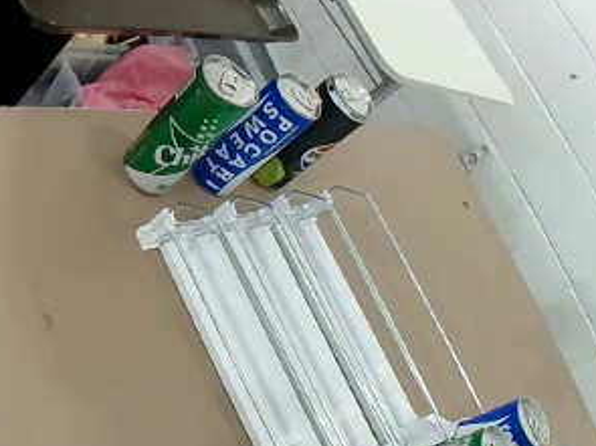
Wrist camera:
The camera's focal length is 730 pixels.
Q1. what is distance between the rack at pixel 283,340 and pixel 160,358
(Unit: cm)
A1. 13.1 cm

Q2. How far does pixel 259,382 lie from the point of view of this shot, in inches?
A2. 23.5 in

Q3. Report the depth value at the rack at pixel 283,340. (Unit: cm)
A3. 63.8 cm

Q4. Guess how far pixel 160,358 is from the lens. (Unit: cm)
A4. 54.5 cm

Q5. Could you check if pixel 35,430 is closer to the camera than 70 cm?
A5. yes

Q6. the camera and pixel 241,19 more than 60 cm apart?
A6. yes

